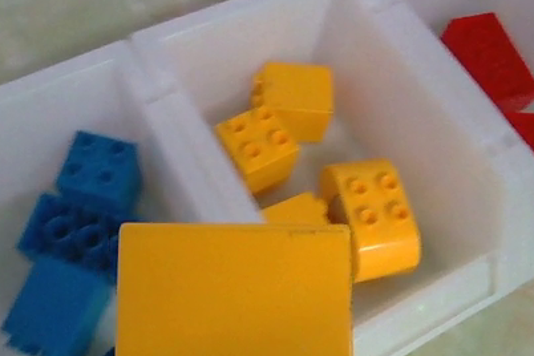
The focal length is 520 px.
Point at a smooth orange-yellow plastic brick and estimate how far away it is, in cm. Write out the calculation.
Pixel: (361, 191)
Edges: (351, 163), (392, 272)
Apparent span = √((392 − 351)² + (272 − 163)²) = 116 px
Real span ≈ 5.8 cm
Distance = focal length × real span ÷ apparent span = 520 × 5.8 ÷ 116 = 26.0 cm
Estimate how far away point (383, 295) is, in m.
0.275
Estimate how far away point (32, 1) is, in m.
0.345
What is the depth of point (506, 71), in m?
0.313
